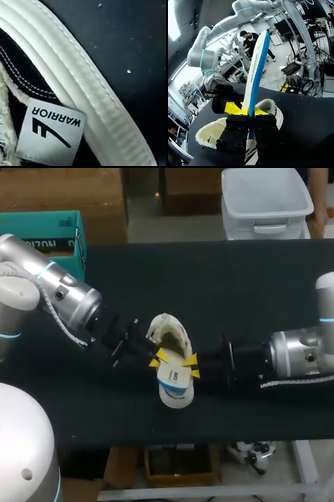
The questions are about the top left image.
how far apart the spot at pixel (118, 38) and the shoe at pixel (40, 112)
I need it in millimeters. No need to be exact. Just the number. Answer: 60
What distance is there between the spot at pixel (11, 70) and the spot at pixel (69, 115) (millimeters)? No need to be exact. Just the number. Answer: 48
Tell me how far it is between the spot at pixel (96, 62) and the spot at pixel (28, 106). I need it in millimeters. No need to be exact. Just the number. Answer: 51
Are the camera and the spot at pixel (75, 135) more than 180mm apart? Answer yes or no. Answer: no
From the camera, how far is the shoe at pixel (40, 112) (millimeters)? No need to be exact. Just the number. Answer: 93
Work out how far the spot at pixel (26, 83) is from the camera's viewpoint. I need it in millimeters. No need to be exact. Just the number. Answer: 101
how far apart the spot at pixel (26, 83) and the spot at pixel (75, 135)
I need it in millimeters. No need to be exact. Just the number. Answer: 43
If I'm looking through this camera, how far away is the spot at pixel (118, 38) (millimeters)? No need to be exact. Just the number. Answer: 86
